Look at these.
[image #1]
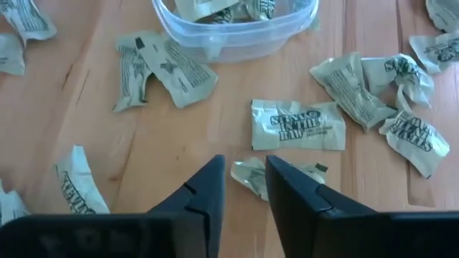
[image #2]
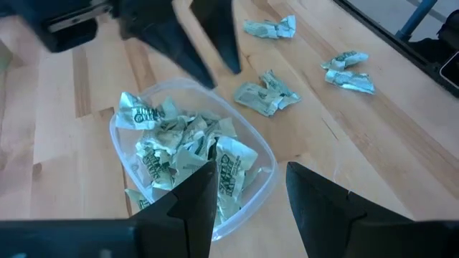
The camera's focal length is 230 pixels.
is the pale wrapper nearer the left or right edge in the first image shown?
Left
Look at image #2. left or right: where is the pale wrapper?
Right
